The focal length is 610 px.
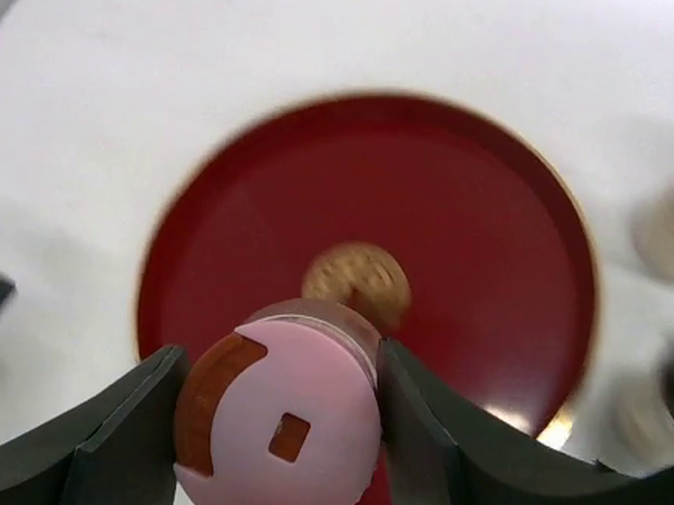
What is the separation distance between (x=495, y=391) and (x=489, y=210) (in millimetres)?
124

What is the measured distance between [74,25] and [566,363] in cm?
52.5

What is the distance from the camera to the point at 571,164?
433 millimetres

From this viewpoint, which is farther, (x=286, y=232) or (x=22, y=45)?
(x=22, y=45)

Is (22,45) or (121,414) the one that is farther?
(22,45)

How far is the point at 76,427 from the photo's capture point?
0.297ft

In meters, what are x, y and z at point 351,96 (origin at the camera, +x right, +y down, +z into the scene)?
(0.010, -0.113, 0.448)

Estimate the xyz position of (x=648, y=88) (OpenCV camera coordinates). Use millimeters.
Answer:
(221, -116, 448)

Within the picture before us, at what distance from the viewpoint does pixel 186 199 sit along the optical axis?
0.440 meters

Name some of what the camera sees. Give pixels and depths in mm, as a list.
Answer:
- pink-capped bottle (286,443): 119 mm
- red round tray (455,198): 432 mm

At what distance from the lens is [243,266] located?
0.434 metres

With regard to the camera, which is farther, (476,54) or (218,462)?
(476,54)

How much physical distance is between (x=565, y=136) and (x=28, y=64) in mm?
479

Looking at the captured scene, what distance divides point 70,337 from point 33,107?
0.770ft

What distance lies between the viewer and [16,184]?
0.505m

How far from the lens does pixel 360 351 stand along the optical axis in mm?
132

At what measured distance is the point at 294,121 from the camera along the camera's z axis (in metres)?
0.456

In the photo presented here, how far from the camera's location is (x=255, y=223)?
44.7 cm
